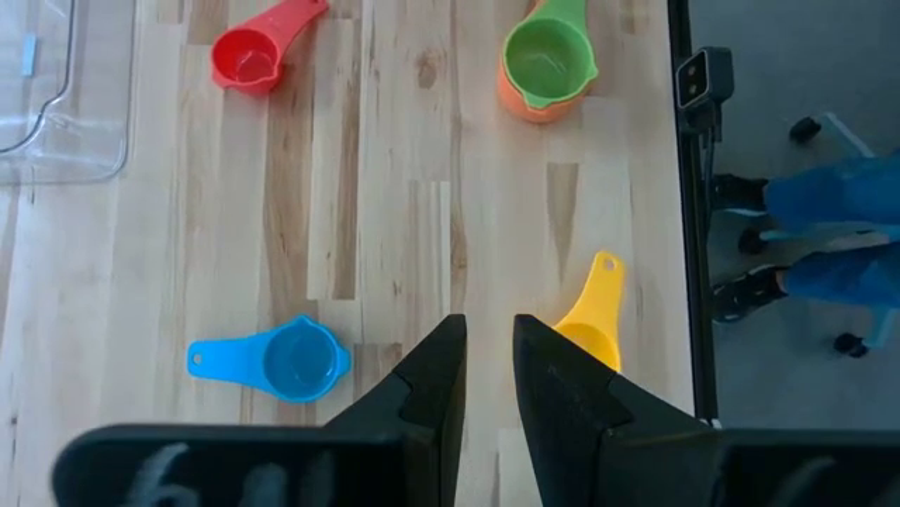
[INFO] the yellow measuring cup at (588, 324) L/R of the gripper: Right
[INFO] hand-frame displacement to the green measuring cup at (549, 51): Right 3.2 in, then up 3.6 in, then forward 14.9 in
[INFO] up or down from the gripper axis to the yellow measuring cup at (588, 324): Down
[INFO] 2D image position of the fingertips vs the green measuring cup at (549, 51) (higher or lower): Lower
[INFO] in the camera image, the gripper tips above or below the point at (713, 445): Above
